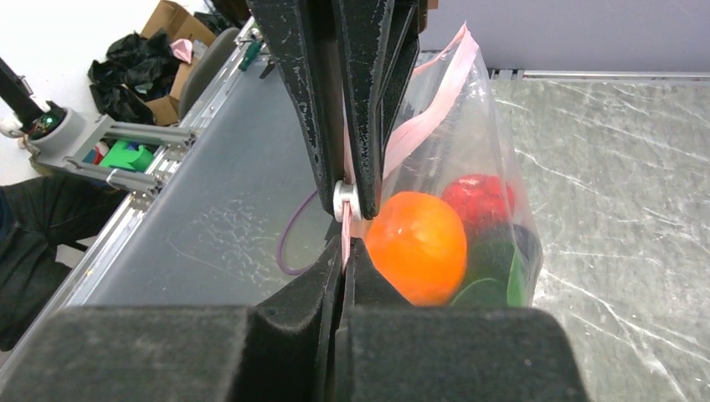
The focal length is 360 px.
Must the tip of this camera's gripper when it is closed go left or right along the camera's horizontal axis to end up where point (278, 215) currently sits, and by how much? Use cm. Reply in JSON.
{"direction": "left", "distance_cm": 12.7}

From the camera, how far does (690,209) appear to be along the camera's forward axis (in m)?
0.413

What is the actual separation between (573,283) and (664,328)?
87 millimetres

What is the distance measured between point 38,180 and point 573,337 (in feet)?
3.873

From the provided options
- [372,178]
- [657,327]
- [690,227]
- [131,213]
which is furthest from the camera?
[131,213]

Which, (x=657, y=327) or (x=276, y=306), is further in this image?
(x=657, y=327)

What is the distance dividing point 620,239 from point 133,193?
815 millimetres

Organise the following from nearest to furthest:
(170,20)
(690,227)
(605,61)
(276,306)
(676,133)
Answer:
(276,306) < (690,227) < (676,133) < (605,61) < (170,20)

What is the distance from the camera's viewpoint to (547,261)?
0.427 metres

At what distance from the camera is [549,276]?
41.8 centimetres

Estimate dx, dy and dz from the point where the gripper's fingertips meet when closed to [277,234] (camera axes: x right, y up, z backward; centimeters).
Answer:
(-12.4, -3.5, -41.1)

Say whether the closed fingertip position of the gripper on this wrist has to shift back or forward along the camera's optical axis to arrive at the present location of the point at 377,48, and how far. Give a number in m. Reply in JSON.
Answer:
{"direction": "back", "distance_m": 0.043}

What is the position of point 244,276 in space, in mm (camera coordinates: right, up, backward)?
(-174, -114, -536)

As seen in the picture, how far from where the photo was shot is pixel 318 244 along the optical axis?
52.7 cm

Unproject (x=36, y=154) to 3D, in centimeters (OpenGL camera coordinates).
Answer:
(-74.0, 10.2, -81.8)

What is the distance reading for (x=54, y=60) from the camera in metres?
2.056

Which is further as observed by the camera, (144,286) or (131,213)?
(131,213)

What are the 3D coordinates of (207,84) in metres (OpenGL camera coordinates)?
(-0.390, 0.291, -0.914)

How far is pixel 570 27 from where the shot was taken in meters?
0.552

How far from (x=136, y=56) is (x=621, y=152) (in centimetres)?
268.6

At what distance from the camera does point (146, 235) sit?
0.643 meters

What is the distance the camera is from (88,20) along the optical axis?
2252 mm

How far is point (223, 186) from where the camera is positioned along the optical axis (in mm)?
654

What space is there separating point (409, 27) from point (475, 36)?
1.827ft

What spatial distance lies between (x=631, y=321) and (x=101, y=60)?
9.578 ft

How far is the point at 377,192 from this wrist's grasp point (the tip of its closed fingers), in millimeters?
29
